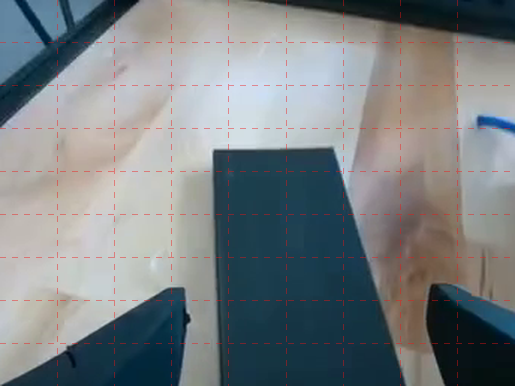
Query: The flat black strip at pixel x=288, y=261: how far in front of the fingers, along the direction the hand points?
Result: For the fingertips to be even with the flat black strip at pixel x=288, y=261, the arm must advance 0.038 metres.
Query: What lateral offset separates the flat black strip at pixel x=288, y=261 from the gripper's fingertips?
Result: The off-center distance of the flat black strip at pixel x=288, y=261 from the gripper centerline is 0.008 metres to the left.
